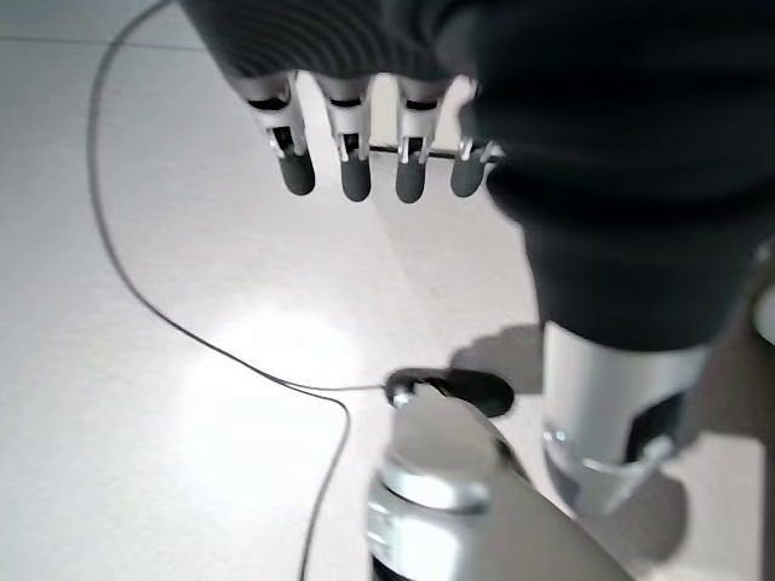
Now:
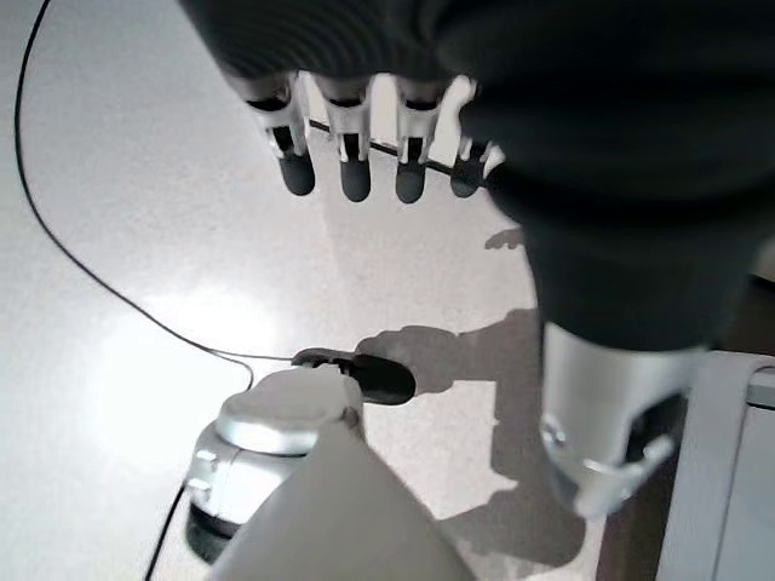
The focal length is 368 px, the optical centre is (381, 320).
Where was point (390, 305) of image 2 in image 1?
[470, 313]
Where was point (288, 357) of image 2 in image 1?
[379, 384]
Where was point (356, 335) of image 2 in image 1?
[442, 350]
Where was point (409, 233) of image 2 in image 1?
[477, 233]
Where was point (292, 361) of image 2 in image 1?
[384, 387]
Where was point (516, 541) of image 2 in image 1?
[659, 547]
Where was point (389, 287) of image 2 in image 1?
[466, 294]
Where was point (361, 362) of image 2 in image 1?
[453, 378]
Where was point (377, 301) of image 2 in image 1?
[456, 311]
